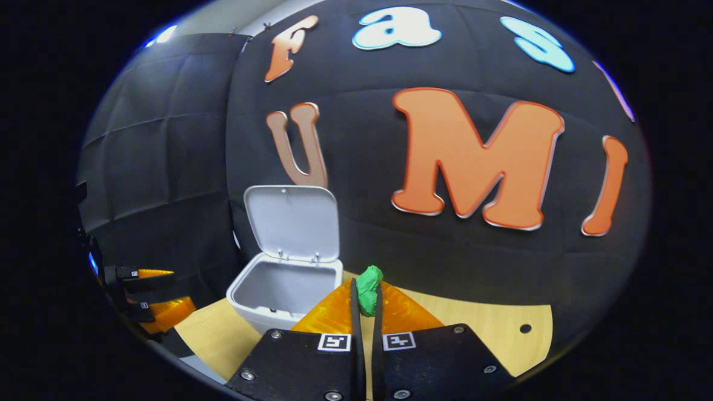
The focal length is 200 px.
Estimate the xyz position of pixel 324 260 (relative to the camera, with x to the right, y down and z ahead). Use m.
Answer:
(-0.071, 0.150, 0.407)

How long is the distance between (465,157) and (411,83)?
0.21 meters

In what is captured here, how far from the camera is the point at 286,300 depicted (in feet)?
1.37

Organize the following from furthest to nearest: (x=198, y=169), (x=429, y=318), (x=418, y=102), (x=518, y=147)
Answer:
(x=198, y=169)
(x=418, y=102)
(x=518, y=147)
(x=429, y=318)

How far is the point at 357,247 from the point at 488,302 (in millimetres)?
519

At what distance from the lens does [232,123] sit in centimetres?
64.3

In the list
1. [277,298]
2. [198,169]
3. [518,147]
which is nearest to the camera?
[518,147]

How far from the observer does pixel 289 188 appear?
32.6 centimetres

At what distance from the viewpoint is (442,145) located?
0.35 meters

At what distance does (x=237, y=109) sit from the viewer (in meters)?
0.62

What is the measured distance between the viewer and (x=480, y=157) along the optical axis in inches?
12.52

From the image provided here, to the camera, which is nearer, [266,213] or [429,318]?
[429,318]

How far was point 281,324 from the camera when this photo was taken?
0.23 m

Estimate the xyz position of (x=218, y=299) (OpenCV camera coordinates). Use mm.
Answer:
(-676, 551, 645)

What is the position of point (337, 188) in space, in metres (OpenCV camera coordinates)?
(-0.053, -0.038, 0.543)

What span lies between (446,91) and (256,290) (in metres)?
0.61

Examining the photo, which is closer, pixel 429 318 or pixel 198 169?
pixel 429 318

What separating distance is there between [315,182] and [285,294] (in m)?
0.37

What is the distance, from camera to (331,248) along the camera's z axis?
15.63 inches

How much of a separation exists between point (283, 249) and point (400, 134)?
38.6 cm

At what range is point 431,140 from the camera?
14.15 inches

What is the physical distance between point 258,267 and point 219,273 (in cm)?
57.0

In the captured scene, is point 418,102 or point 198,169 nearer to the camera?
point 418,102
